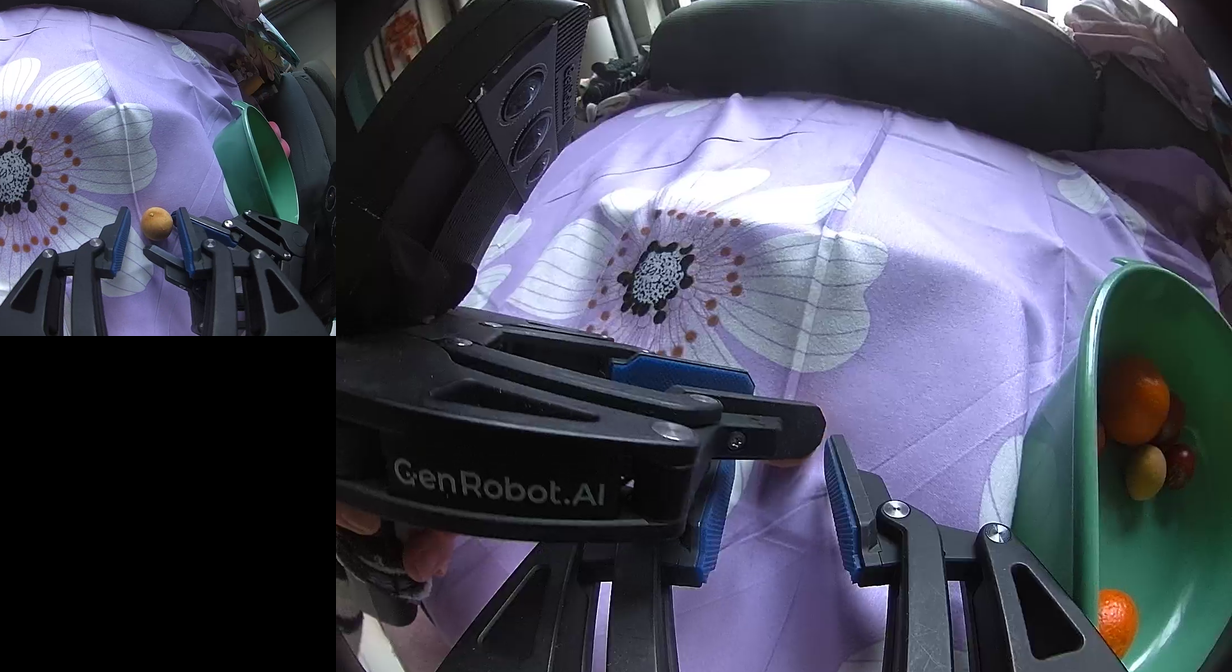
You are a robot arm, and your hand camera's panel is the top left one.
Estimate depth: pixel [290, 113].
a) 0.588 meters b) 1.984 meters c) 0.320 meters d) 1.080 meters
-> a
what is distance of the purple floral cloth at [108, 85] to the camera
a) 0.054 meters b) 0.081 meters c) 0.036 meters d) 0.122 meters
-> d
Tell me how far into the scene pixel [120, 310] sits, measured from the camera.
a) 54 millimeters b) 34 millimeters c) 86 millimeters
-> c
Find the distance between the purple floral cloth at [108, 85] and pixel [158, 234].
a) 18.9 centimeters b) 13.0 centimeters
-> b
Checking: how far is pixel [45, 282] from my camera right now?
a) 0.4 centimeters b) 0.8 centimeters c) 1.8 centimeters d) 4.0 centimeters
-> d
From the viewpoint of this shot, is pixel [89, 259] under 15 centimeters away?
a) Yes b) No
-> a
